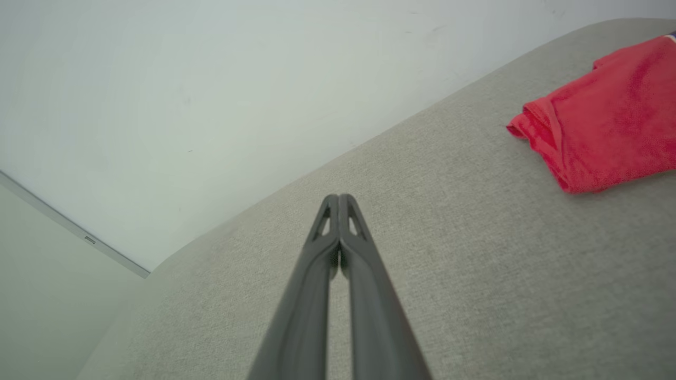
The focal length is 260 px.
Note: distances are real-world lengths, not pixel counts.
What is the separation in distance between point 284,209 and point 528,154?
0.34 meters

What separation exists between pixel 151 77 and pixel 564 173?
0.77m

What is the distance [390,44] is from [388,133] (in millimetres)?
215

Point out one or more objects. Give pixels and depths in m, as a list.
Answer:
- garment (607, 122): 0.178 m

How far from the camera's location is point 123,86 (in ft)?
2.00

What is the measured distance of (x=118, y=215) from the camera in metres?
0.86

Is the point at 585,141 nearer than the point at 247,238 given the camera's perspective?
Yes

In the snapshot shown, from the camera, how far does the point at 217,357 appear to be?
0.864ft

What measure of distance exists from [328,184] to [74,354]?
40.67 inches

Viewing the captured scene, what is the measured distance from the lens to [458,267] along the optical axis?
0.19 m

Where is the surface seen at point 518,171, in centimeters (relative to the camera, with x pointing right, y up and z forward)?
(15.7, 1.2, 21.8)

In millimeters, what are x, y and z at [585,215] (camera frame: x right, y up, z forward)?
(167, -20, 165)

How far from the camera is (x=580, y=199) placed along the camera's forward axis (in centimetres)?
17.3

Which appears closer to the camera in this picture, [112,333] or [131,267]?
[112,333]

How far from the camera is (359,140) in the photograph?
25.20 inches

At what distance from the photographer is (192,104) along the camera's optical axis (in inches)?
24.50

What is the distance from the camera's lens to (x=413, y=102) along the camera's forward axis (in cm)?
58.1

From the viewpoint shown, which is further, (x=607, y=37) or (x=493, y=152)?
(x=607, y=37)
